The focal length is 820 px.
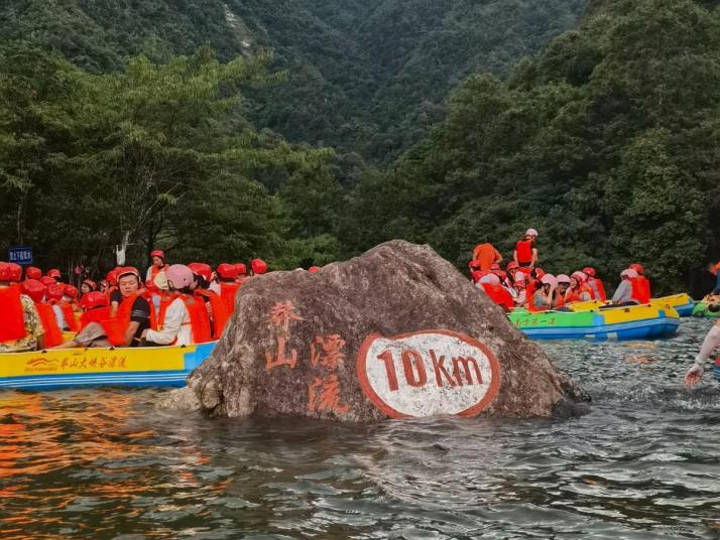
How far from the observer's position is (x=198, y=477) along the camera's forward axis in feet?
16.8

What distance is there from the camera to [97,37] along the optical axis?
46781 mm

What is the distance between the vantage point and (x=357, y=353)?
7.09 metres

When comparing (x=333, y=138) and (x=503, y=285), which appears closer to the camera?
(x=503, y=285)

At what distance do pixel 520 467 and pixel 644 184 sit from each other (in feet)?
92.0

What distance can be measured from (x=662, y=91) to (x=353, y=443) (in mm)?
29632

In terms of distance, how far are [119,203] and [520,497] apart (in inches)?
851

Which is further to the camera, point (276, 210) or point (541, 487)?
point (276, 210)

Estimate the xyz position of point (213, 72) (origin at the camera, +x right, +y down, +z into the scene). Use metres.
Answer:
(-4.51, -6.09, 25.22)

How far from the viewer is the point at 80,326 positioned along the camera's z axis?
13.1 meters

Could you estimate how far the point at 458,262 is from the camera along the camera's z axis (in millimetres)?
38781

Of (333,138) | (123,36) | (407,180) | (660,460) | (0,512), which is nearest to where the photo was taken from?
(0,512)

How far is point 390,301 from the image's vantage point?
7.66 metres

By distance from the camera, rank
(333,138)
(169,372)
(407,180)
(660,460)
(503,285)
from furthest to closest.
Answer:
(333,138)
(407,180)
(503,285)
(169,372)
(660,460)

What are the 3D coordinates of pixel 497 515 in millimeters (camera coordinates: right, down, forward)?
(722, 1288, 4301)

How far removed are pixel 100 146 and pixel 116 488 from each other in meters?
21.9

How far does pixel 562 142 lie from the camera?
36.9m

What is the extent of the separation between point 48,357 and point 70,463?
442 centimetres

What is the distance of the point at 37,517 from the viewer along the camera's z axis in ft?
14.3

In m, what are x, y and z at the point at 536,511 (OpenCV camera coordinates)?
(0.94, 1.28, 4.36)

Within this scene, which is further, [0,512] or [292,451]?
[292,451]

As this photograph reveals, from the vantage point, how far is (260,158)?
26.3 meters

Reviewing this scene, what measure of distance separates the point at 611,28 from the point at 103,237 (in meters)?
23.9
